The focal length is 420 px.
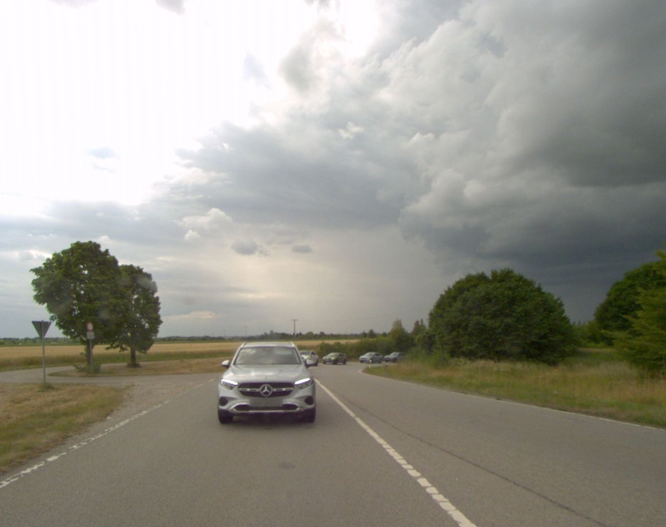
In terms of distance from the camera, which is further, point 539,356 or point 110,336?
point 539,356

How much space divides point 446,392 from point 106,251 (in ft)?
74.0

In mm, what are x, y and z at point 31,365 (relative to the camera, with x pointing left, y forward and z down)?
(26006, 32954, 8519)

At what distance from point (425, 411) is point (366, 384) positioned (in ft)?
25.2

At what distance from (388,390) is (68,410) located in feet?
34.8

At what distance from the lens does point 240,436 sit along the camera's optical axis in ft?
23.3

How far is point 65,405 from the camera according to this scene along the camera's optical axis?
36.9 feet

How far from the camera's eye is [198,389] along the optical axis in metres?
14.8

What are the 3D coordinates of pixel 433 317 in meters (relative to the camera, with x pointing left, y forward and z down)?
(-9.41, 40.96, 5.35)

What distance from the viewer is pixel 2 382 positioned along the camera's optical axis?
19736mm

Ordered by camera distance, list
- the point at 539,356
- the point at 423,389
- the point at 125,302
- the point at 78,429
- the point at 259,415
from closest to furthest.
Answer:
the point at 259,415 → the point at 78,429 → the point at 423,389 → the point at 125,302 → the point at 539,356

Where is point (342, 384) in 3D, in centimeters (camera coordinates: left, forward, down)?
(-35, 1773, 527)

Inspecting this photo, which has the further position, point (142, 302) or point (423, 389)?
point (142, 302)

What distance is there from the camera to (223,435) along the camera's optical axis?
7124 mm

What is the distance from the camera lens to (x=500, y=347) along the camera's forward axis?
2889cm

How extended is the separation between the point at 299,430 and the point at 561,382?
14042mm

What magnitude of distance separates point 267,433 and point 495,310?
25.7 m

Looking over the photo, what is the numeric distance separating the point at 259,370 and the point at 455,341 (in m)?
24.3

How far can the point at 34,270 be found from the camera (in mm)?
24007

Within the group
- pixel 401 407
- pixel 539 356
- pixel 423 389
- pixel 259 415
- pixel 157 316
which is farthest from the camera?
pixel 157 316

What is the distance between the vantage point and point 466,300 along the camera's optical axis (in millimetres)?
32508

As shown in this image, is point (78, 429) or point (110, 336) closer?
point (78, 429)

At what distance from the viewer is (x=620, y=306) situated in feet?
152
